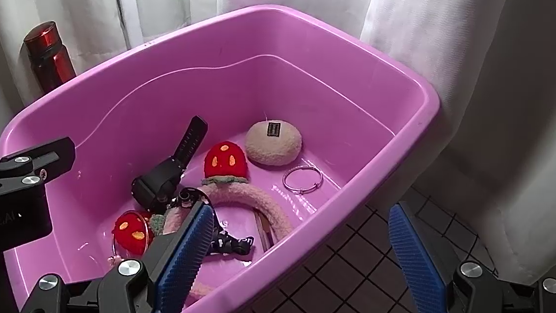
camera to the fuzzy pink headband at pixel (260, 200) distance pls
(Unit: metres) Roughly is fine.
around 0.34 metres
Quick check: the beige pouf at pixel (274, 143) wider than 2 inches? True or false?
true
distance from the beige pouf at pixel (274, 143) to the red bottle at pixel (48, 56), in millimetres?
around 380 millimetres
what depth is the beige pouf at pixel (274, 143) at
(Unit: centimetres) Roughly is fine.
around 39 centimetres
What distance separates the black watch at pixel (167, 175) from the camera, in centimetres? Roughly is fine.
around 32 centimetres
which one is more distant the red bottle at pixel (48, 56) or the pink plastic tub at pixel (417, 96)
the red bottle
